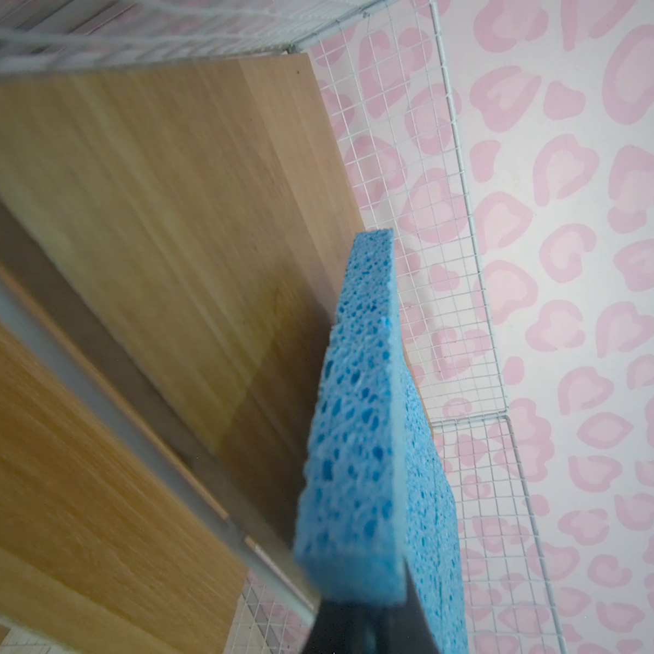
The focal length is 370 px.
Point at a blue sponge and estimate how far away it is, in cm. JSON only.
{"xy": [377, 507], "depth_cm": 5.8}
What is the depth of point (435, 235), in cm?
42.2
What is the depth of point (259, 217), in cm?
11.0
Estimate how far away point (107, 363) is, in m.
0.061
